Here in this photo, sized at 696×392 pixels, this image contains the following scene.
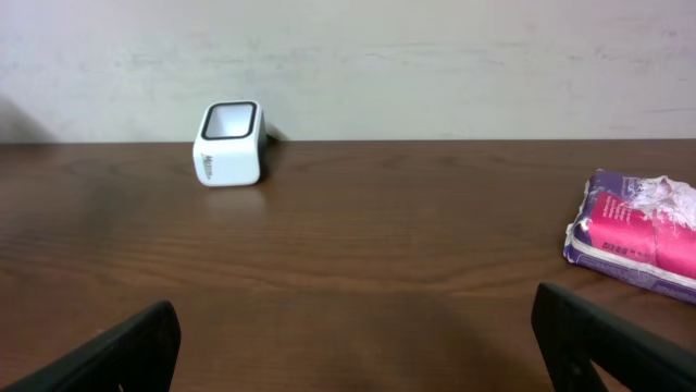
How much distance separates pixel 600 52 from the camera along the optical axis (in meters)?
0.505

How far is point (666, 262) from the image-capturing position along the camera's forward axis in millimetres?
282

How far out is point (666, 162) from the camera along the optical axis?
50.1cm

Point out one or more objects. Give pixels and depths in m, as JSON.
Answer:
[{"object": "scanner", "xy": [230, 144], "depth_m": 0.470}, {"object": "purple packet", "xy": [637, 235], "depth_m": 0.293}]

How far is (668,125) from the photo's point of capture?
21.76 inches

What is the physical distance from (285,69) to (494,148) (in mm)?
360

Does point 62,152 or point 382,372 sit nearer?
point 382,372

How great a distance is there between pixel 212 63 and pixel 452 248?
47.0 centimetres

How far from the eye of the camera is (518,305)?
30.1cm

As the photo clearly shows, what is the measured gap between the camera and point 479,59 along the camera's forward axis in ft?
1.727

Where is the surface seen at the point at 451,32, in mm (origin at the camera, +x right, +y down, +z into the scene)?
(155, -235, 510)

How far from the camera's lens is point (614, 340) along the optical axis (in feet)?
0.215

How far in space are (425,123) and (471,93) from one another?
3.31 inches

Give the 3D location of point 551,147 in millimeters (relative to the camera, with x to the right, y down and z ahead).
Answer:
(332, -75, 563)

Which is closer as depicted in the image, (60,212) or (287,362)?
(287,362)

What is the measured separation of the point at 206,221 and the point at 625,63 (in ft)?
2.055

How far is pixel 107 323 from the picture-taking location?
303mm

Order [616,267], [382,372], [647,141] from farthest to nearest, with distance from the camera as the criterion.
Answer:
[647,141]
[616,267]
[382,372]
